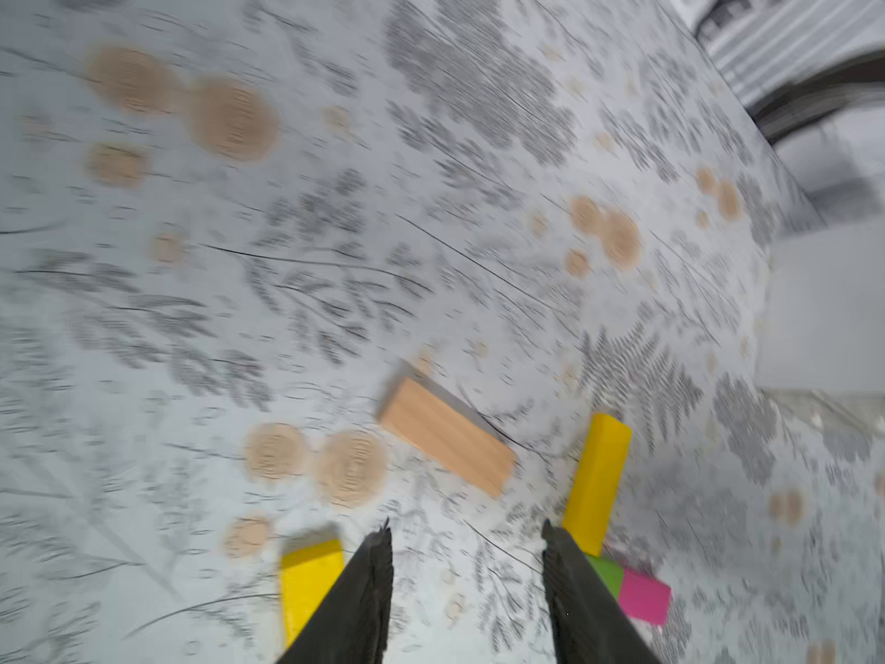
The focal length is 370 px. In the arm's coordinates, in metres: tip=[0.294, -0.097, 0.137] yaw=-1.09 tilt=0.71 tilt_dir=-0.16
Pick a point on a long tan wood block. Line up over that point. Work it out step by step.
Long tan wood block: pixel (420, 418)
Going straight down, the gripper lands at: (353, 447)
Offset right in the image: about 0.034 m
Offset up in the image: about 0.015 m
Image right, in the arm's axes = (cos(yaw), sin(yaw)) = (cos(-1.09), sin(-1.09)) = (0.462, -0.887)
Image up, in the arm's axes = (-sin(yaw), cos(yaw)) = (0.887, 0.462)
Move = offset right * image right + offset up * image up = 0.034 * (0.462, -0.887) + 0.015 * (0.887, 0.462) = (0.029, -0.023) m
New position = tip + move = (0.294, -0.097) + (0.029, -0.023) = (0.323, -0.120) m
Distance to move = sqrt(0.029^2 + (-0.023)^2) = 0.037 m
Already lined up (within 0.02 m)? 0.037 >= 0.02, so no
